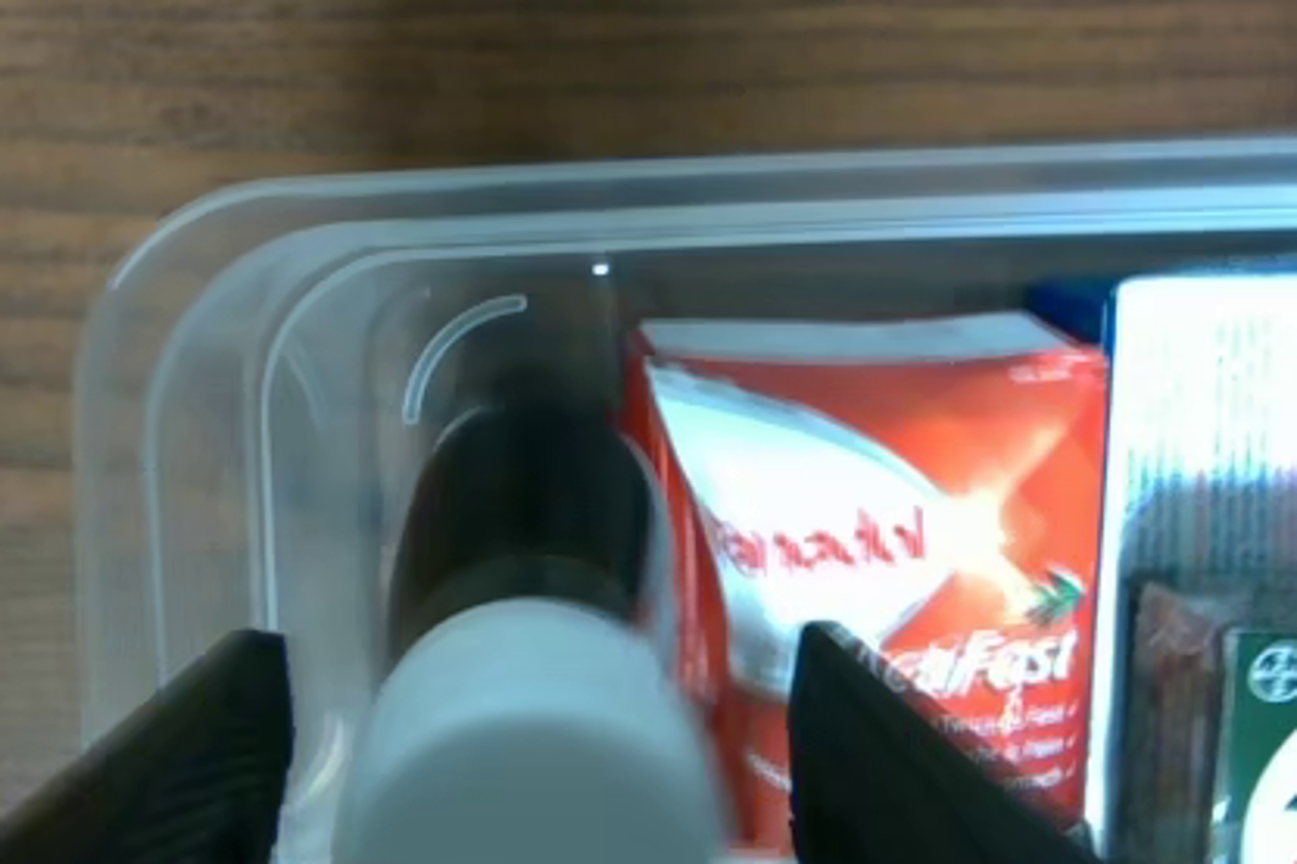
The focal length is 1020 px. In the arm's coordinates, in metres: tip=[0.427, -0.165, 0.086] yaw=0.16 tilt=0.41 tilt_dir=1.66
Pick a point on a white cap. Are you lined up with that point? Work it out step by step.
White cap: at (528, 765)
Going straight down, the gripper lands at: (502, 677)
Error right in the image ≈ 0.001 m
Error up in the image ≈ 0.005 m, after correcting for the viewing angle (in raw pixels, the point is below the landing spot)
Image right, in the arm's axes = (cos(yaw), sin(yaw)) = (cos(0.16), sin(0.16)) = (0.987, 0.159)
Image up, in the arm's axes = (-sin(yaw), cos(yaw)) = (-0.159, 0.987)
Move = error right × image right + error up × image up = 0.001 × (0.987, 0.159) + 0.005 × (-0.159, 0.987) = (0.000, 0.005) m
Goal = tip + move = (0.427, -0.165) + (0.000, 0.005) = (0.427, -0.160) m
Distance to move = √(0.000² + 0.005²) = 0.005 m
Lined up (within 0.02 m)? 0.005 < 0.02, so yes
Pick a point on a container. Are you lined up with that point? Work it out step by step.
Container: at (322, 307)
Going straight down, the gripper lands at: (502, 677)
Error right in the image ≈ -0.032 m
Error up in the image ≈ 0.033 m
Image right, in the arm's axes = (cos(yaw), sin(yaw)) = (cos(0.16), sin(0.16)) = (0.987, 0.159)
Image up, in the arm's axes = (-sin(yaw), cos(yaw)) = (-0.159, 0.987)
Move = error right × image right + error up × image up = -0.032 × (0.987, 0.159) + 0.033 × (-0.159, 0.987) = (-0.037, 0.027) m
Goal = tip + move = (0.427, -0.165) + (-0.037, 0.027) = (0.390, -0.138) m
Distance to move = √((-0.037)² + 0.027²) = 0.046 m
Lined up (within 0.02 m)? 0.046 ≥ 0.02, so no
